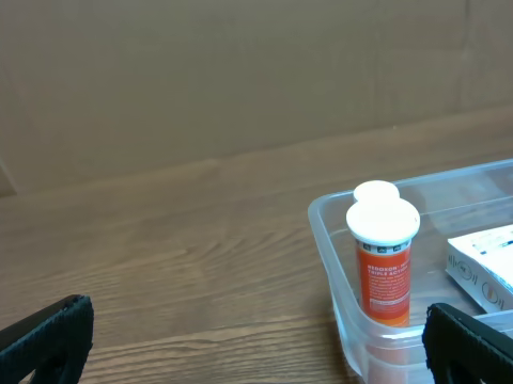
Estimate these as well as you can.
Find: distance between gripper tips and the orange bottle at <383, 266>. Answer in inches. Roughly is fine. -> 4 in
